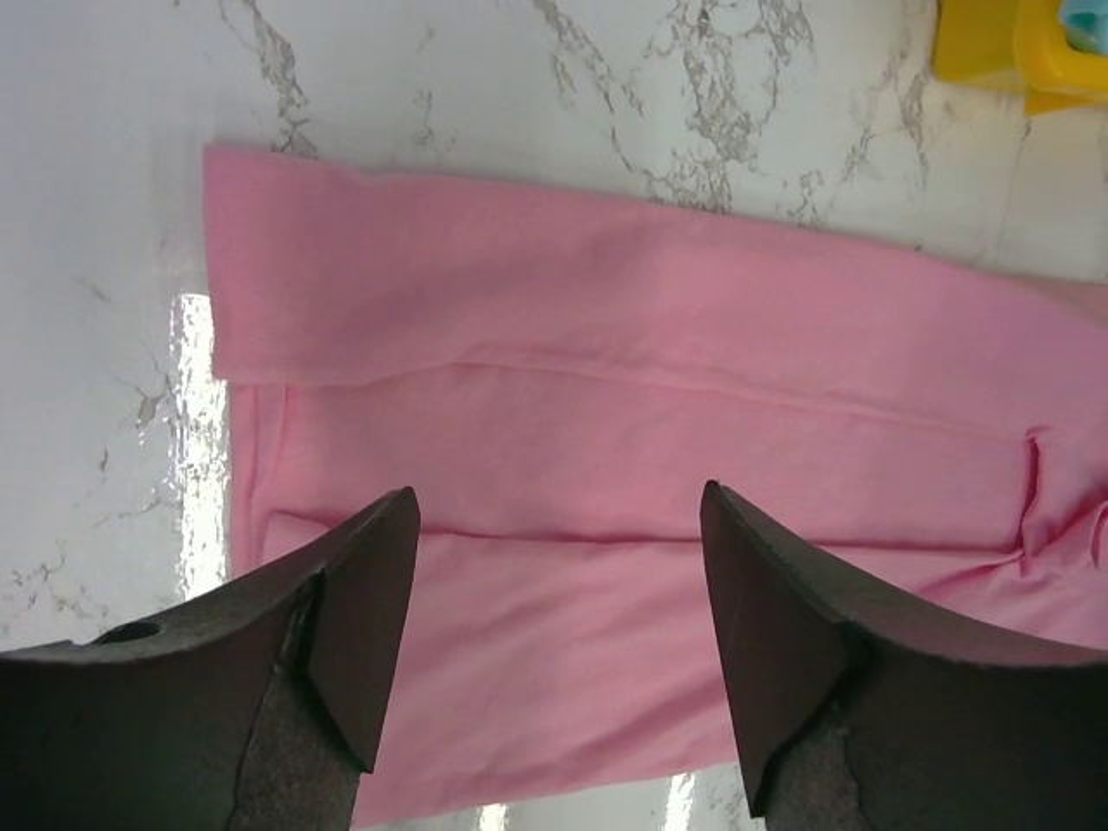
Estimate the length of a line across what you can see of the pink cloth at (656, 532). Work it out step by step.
Real size ≈ 25.7 cm
Endpoints: (656, 205), (656, 774)
Size in the image = 774 - 205 = 569 px
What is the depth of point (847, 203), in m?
0.297
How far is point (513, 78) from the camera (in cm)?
23.9
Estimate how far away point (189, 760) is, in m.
0.061
